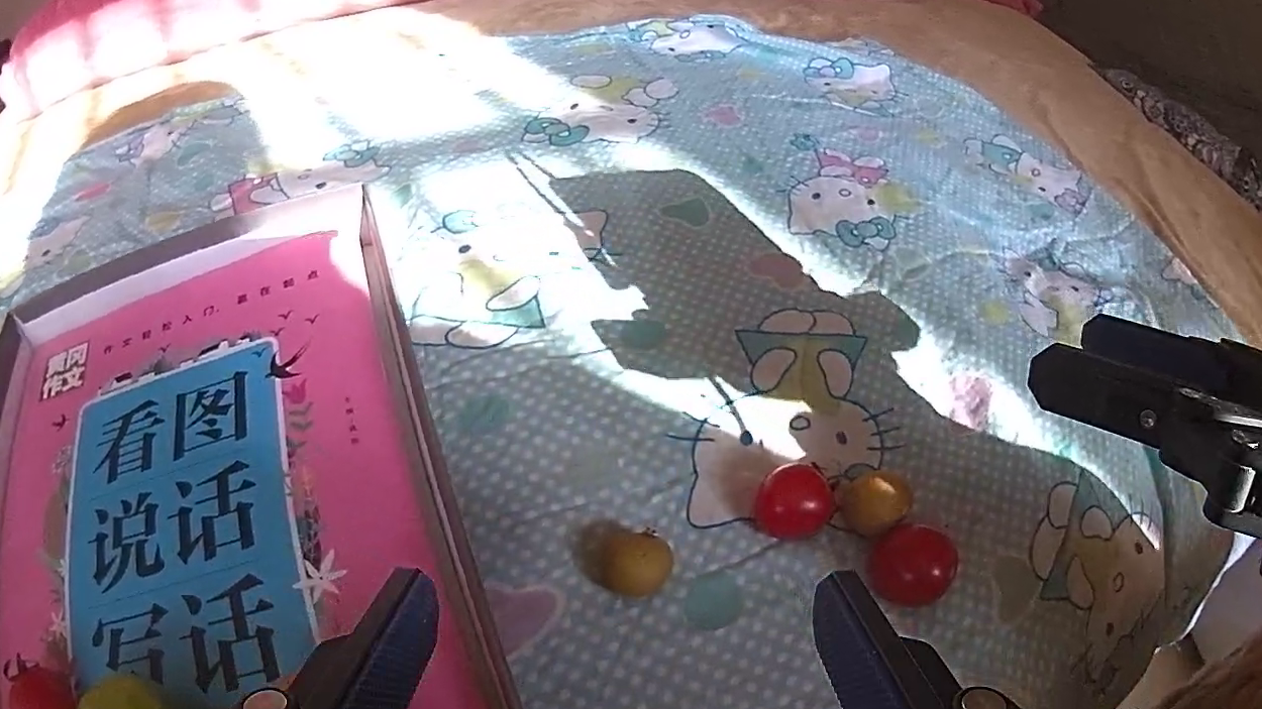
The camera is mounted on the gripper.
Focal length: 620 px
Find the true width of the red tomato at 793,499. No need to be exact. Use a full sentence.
The estimated width of the red tomato at 793,499 is 0.03 m.

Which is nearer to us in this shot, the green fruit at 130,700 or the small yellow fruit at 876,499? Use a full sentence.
Between the green fruit at 130,700 and the small yellow fruit at 876,499, the one that comes first in depth is the green fruit.

